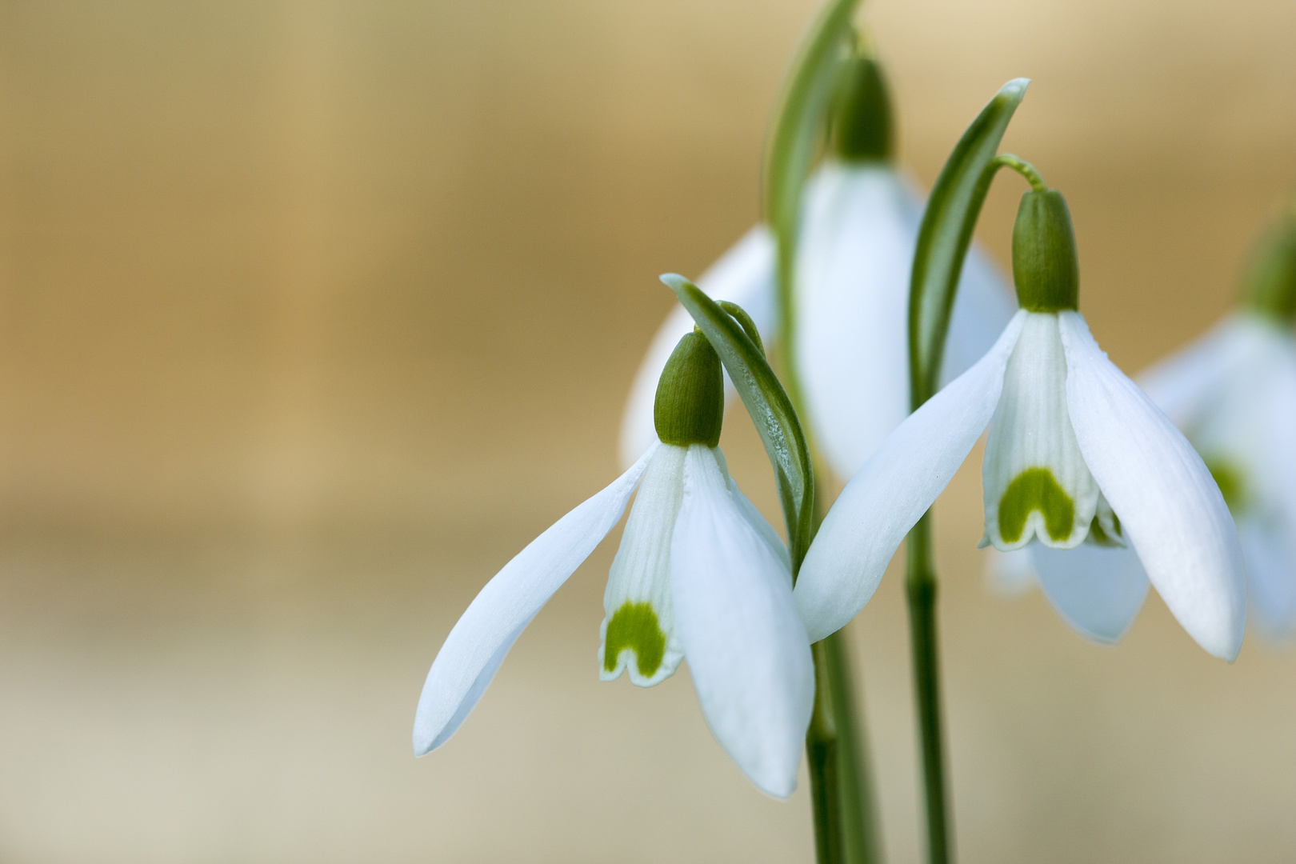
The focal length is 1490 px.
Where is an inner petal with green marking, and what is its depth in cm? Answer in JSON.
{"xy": [646, 579], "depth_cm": 9.6}
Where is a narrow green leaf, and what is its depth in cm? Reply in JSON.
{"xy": [950, 236], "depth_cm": 10.9}
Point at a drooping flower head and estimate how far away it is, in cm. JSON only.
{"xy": [1045, 468], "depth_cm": 9.8}
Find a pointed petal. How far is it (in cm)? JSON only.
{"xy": [739, 631], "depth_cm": 8.6}
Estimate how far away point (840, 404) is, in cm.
14.5
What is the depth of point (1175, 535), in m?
0.09
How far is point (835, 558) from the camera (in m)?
0.09
